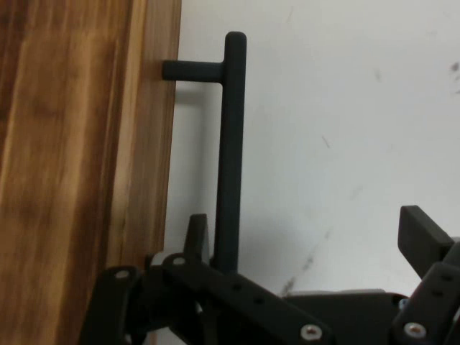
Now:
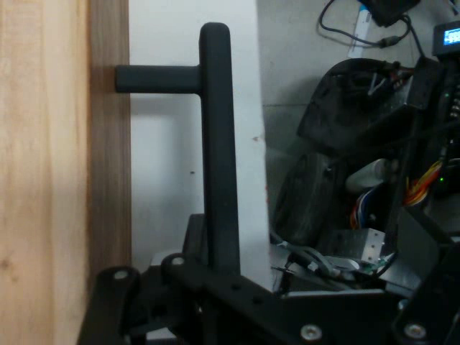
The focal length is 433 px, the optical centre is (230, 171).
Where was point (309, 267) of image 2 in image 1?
out of view
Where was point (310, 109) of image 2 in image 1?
out of view
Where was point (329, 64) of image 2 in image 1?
out of view
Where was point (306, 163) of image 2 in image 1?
out of view
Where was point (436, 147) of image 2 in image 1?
out of view
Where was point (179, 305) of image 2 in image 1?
moved
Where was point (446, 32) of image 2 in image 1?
out of view
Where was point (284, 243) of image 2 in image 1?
out of view
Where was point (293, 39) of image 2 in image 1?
out of view
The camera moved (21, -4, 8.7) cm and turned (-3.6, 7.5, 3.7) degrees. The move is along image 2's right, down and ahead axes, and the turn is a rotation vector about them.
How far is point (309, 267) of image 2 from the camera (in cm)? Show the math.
Match in image 1: out of view, so can't triangulate
Estimated depth ≈ 61.8 cm
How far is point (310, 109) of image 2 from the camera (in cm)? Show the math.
Match in image 1: out of view, so can't triangulate
Estimated depth ≈ 66.8 cm
